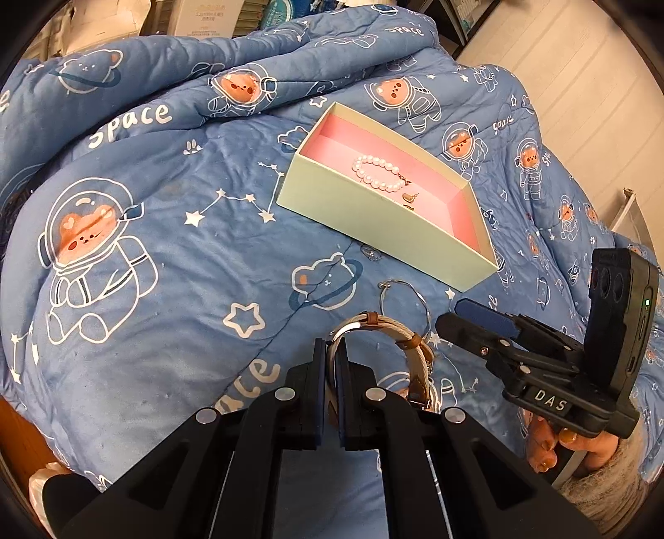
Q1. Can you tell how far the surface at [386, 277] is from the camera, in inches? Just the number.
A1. 7.8

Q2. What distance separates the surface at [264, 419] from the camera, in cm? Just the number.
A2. 6.6

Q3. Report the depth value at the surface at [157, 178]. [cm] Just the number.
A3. 13.8

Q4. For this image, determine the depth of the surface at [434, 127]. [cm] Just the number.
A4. 30.6

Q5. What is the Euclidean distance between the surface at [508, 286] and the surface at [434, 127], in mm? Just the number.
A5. 252

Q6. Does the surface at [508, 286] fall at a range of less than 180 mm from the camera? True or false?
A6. False

